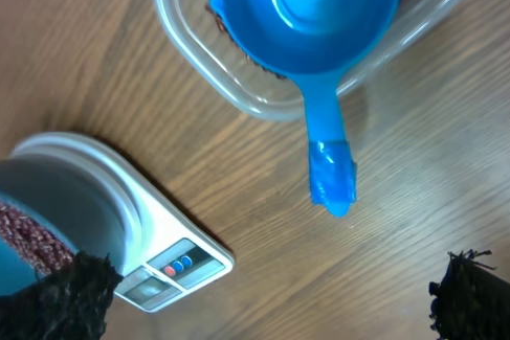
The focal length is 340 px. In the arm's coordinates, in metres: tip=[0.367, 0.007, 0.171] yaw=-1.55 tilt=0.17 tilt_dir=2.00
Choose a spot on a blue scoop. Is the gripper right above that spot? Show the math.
Blue scoop: at (307, 12)
Spot straight below the gripper: (310, 126)
Error right in the picture ≈ -0.007 m
Error up in the picture ≈ 0.054 m
Picture right, in the arm's axes = (cos(yaw), sin(yaw)) = (cos(-1.55), sin(-1.55)) = (0.021, -1.000)
Picture up, in the arm's axes = (-sin(yaw), cos(yaw)) = (1.000, 0.021)
Move = error right × picture right + error up × picture up = -0.007 × (0.021, -1.000) + 0.054 × (1.000, 0.021) = (0.054, 0.008) m
Target = tip + move = (0.367, 0.007) + (0.054, 0.008) = (0.421, 0.015) m
Distance to move = √(0.054² + 0.008²) = 0.055 m
Lined up (within 0.02 m)? 0.055 ≥ 0.02, so no
